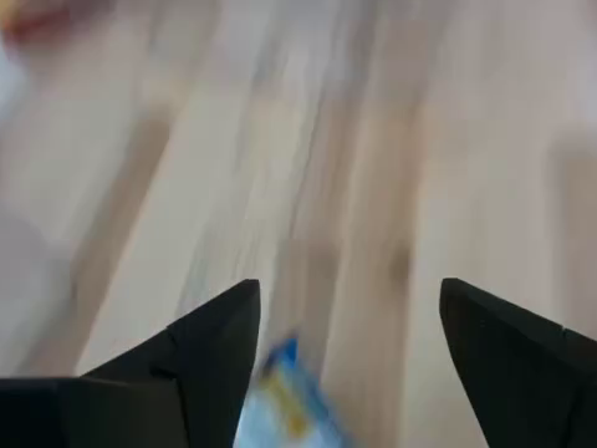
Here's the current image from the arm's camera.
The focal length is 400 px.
Is the gap between the camera and the point at x=238, y=47 smaller than 0.5 m? Return a boolean. -> True
How far would I have to move to get from the point at x=246, y=52 to the point at x=131, y=34 in a straight line? Measure in m. -> 0.101 m
Give the depth of the point at x=525, y=116 relative to the camera. Measure in m. -> 0.289 m
So how far away from us is the point at x=452, y=71 in this picture? Measure in m. -> 0.309 m
I'm wondering how far the point at x=452, y=71 is from the point at x=37, y=187. Measure in m. -> 0.314 m
How far away from the viewer does the point at x=37, y=187 sit? Measure in m. -> 0.281 m
How far is the point at x=246, y=52 from me, looking through this camera? Measure in m. -> 0.326 m
So how much further back is the point at x=131, y=34 than the point at x=86, y=212, then? Measure in m. -> 0.068 m
